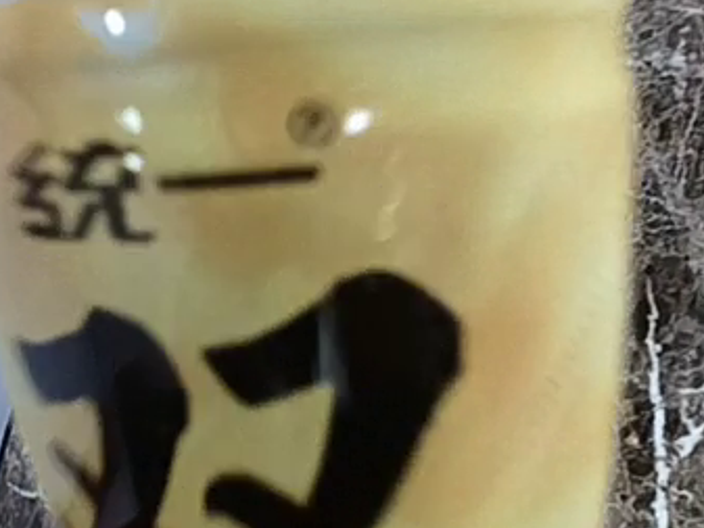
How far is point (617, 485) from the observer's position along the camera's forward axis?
332mm

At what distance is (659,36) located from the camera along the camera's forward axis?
1.304 feet

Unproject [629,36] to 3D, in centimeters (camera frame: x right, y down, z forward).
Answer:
(17.3, -14.0, 40.7)

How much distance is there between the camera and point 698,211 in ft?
1.166

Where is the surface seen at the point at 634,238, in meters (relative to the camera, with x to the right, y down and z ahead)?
(0.153, -0.013, 0.369)

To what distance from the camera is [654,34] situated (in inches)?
15.70

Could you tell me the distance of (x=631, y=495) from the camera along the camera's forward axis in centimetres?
32.6

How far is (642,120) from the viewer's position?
0.387 metres

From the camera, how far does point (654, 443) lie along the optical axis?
0.330 metres

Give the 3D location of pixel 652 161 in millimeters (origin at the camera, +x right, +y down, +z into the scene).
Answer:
(169, -57, 377)

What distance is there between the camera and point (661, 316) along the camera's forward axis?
34.9 centimetres

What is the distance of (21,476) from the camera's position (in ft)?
1.747
